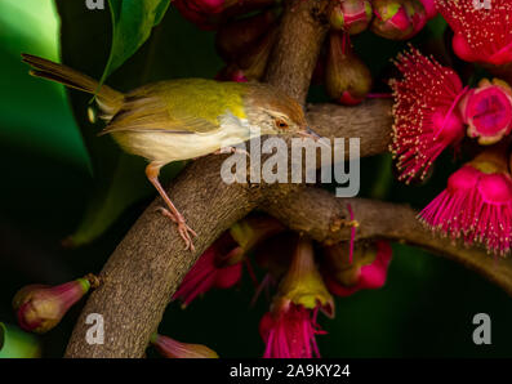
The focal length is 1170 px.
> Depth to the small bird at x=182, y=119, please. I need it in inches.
~17.8 in.
